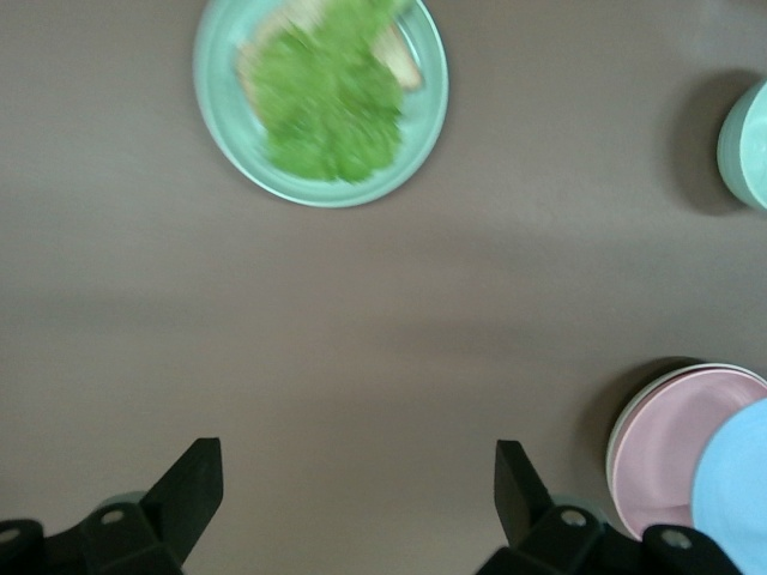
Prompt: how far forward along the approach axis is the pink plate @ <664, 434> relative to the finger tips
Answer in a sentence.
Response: To be level with the pink plate @ <664, 434>, the gripper must still advance 296 millimeters.

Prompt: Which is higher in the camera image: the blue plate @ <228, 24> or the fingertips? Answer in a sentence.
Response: The blue plate @ <228, 24> is higher in the camera image.

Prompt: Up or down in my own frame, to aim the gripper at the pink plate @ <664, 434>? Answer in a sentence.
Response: In the tool frame, the vertical direction toward the pink plate @ <664, 434> is down.

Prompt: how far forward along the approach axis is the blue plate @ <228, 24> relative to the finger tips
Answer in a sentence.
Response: To be level with the blue plate @ <228, 24>, the gripper must still advance 225 millimeters.

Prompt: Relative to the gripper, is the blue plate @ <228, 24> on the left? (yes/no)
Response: yes

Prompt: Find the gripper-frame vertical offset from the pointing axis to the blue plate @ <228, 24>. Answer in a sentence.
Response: The up/down offset of the blue plate @ <228, 24> from the tool axis, in the end effector's frame, is 257 millimeters up.

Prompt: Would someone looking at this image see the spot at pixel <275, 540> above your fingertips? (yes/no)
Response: No.

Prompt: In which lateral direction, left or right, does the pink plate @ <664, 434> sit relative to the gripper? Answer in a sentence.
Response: Horizontally, the pink plate @ <664, 434> is offset from the gripper to the right.

